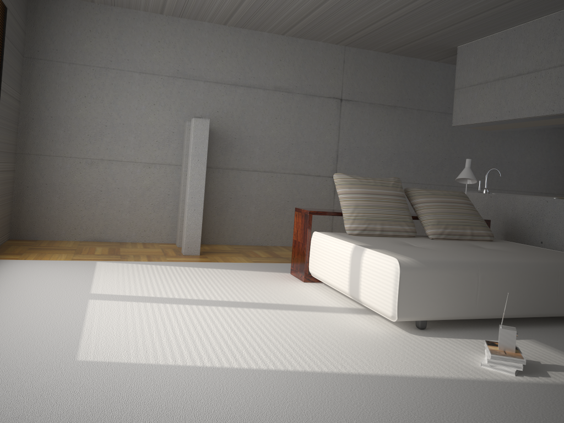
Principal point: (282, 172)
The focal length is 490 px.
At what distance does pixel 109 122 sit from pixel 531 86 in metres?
5.35

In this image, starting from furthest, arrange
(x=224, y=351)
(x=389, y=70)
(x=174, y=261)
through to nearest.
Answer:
(x=389, y=70) > (x=174, y=261) > (x=224, y=351)

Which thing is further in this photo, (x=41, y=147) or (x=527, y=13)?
(x=41, y=147)

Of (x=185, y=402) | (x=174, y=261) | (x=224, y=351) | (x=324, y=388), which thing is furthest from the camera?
(x=174, y=261)

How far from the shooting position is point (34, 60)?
20.3ft

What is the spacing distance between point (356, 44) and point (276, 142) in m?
1.96

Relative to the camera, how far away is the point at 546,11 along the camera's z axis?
5.58 m

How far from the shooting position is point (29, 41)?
20.3ft

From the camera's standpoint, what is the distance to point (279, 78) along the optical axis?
726 centimetres

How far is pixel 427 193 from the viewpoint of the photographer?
5207 mm

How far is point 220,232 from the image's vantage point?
7002mm

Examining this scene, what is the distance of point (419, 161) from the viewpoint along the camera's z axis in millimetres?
8058

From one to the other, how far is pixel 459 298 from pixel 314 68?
15.5ft

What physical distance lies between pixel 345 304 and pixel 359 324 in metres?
0.56

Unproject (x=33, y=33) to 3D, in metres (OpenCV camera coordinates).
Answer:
(-3.16, -1.77, 6.19)

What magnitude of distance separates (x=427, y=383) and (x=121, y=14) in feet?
19.3

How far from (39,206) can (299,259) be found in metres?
3.55

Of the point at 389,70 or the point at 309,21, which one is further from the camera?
the point at 389,70

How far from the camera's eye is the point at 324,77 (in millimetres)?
7490

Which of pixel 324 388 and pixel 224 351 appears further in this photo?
pixel 224 351

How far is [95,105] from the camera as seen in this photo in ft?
21.1

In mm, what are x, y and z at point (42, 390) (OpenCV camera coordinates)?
(-1073, 973, 2177)

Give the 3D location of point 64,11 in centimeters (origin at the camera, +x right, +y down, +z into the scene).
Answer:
(-282, -209, 630)
